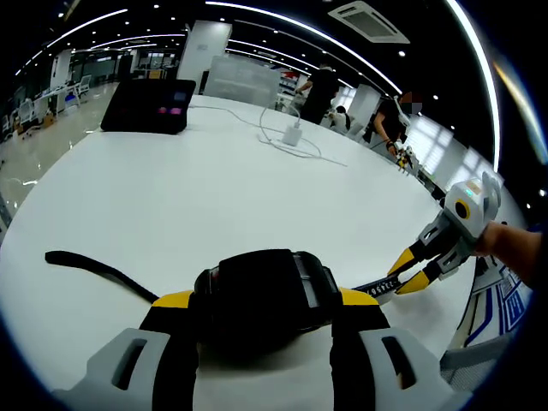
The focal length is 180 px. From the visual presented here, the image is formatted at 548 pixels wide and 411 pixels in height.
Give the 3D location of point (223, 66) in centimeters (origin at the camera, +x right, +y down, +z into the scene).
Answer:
(-25.5, -80.4, 77.0)

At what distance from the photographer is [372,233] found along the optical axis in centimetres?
29.4

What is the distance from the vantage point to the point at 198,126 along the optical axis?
41.4 cm

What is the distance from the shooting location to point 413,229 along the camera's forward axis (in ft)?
1.292

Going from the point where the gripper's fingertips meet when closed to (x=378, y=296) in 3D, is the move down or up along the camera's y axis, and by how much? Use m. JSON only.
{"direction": "down", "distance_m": 0.047}

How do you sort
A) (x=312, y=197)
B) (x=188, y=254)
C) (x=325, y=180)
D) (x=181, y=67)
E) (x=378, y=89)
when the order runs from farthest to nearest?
(x=378, y=89) > (x=181, y=67) > (x=325, y=180) > (x=312, y=197) > (x=188, y=254)

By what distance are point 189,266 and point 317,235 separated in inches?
6.55

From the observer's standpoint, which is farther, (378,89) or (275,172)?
(378,89)

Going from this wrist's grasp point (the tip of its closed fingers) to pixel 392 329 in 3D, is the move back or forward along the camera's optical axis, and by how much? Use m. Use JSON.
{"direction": "back", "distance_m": 0.060}

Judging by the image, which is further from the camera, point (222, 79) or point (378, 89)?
point (378, 89)

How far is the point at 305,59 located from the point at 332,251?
6.809 m

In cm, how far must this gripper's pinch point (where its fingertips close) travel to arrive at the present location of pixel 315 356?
8.1

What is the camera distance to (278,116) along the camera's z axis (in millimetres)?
813

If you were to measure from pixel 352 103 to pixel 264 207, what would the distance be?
6.684 metres

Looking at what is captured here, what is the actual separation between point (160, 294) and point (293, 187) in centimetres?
26.2

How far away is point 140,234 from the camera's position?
0.153 meters

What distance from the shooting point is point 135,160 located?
237mm

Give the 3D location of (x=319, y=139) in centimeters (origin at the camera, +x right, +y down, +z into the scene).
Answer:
(21.5, -29.0, 71.0)

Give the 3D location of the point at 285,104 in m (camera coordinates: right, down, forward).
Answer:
(0.286, -1.810, 2.767)

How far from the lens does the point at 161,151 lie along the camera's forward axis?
0.278m

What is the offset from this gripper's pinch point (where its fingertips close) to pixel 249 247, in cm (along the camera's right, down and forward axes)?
(-2.4, -1.6, 7.6)

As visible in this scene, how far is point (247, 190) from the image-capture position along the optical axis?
10.52 inches

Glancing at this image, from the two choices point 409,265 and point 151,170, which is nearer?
point 409,265

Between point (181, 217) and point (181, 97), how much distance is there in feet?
1.034

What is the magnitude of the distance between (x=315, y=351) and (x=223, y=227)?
16.2cm

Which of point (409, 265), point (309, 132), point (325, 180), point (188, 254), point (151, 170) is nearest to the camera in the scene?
point (188, 254)

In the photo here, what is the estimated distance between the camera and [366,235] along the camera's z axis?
0.919 ft
